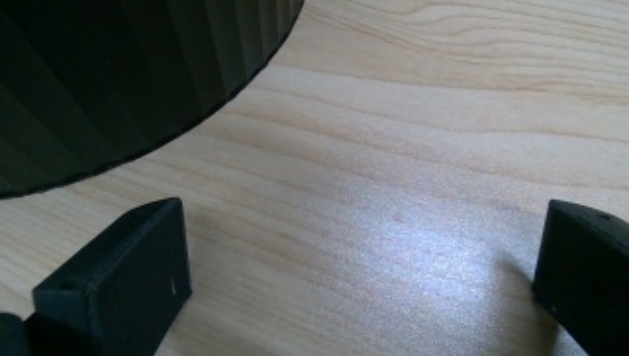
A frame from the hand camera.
What is the depth value of pixel (339, 247)? Roughly is fine.
approximately 0.10 m
How far away does pixel (332, 247) sit from the point where this was shot? Roughly is fine.
approximately 0.10 m
From the camera, how far is pixel (377, 267)? Roughly is fine.
approximately 0.10 m
Is the distance from the camera to pixel (326, 126) greater than the distance to pixel (191, 300)? Reply YES or NO.
YES
